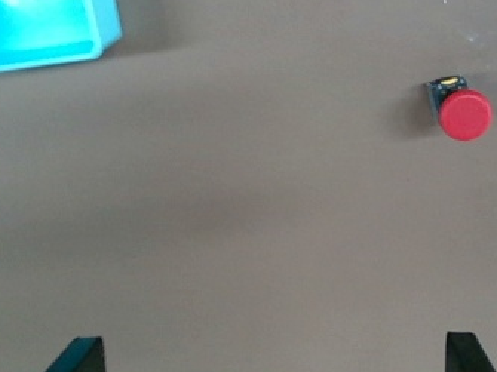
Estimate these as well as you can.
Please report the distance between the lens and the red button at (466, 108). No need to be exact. around 42 centimeters
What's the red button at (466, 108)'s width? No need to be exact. around 4 centimeters
